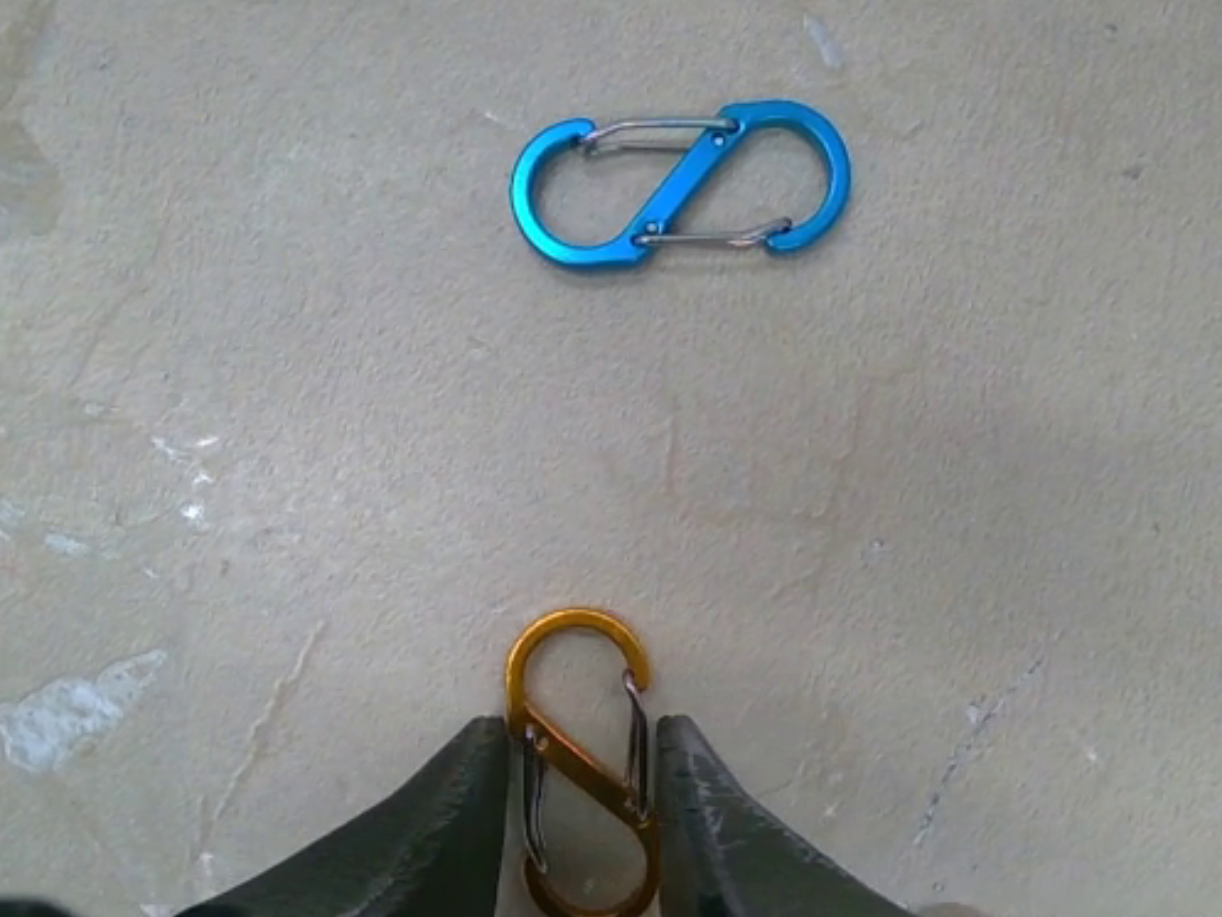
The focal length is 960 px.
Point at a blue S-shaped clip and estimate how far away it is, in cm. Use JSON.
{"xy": [724, 129], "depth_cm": 14.4}
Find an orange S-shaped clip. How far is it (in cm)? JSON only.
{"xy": [549, 748], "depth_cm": 15.2}
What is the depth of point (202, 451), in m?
0.15
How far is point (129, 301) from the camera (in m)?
0.15
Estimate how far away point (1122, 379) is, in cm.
15.3
